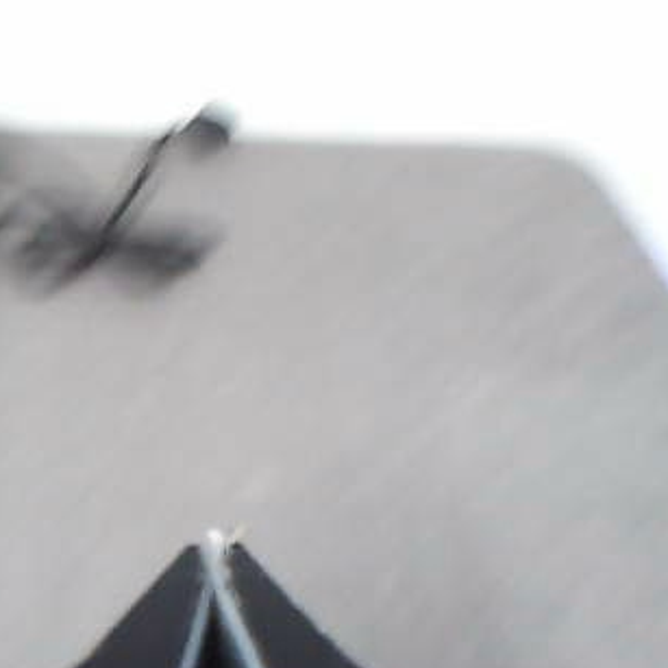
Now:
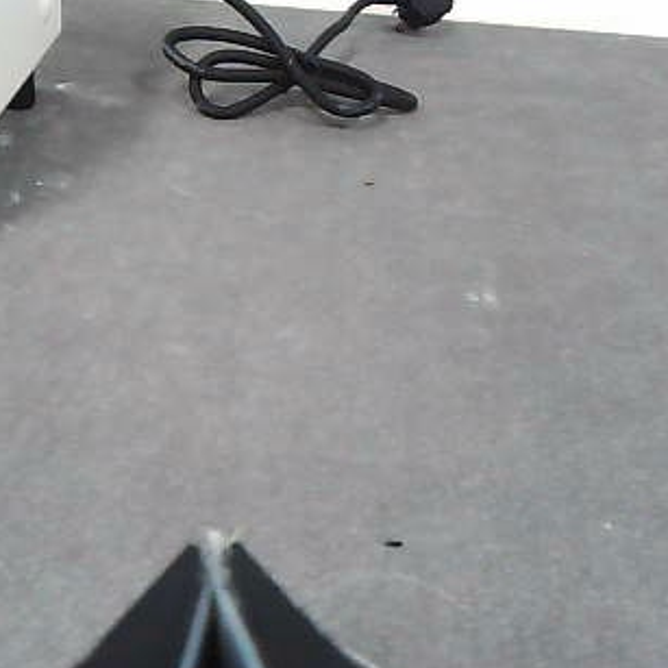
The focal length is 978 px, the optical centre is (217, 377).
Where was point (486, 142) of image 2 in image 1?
[267, 298]
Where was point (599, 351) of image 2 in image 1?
[343, 534]
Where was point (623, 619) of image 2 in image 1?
out of view
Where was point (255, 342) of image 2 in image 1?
[90, 562]
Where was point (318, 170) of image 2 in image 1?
[132, 350]
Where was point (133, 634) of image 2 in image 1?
on the gripper
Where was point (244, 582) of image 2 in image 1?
on the gripper
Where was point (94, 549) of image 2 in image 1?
out of view
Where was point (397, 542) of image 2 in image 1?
out of view
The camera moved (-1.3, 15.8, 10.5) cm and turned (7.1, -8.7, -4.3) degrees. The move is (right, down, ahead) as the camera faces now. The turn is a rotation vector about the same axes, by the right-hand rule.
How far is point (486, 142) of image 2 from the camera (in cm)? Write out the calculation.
Match in image 1: (267, 298)
Lens distortion: small
With the camera's turn undone = (267, 298) rotated by (-7.1, 8.7, 4.3) degrees = (419, 429)
Disparity in y = 429 − 142 = 287 px
Pixels from centre = 429 − 377 = 52 px
Depth = (focal length × move down − pixels from centre × move ahead) ÷ disparity = (978 × 15.8 − 52 × 10.5) ÷ 287 = (15452.4 − 546) ÷ 287 = 14906.4 ÷ 287 = 51.9 cm
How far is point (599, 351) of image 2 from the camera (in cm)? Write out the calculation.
Match in image 1: (343, 534)
Lens distortion: small
With the camera's turn undone = (343, 534) rotated by (-7.1, 8.7, 4.3) degrees = (487, 684)
Disparity in y = 684 − 351 = 333 px
Pixels from centre = 684 − 377 = 307 px
Depth = (focal length × move down − pixels from centre × move ahead) ÷ disparity = (978 × 15.8 − 307 × 10.5) ÷ 333 = (15452.4 − 3223.5) ÷ 333 = 12228.9 ÷ 333 = 36.7 cm
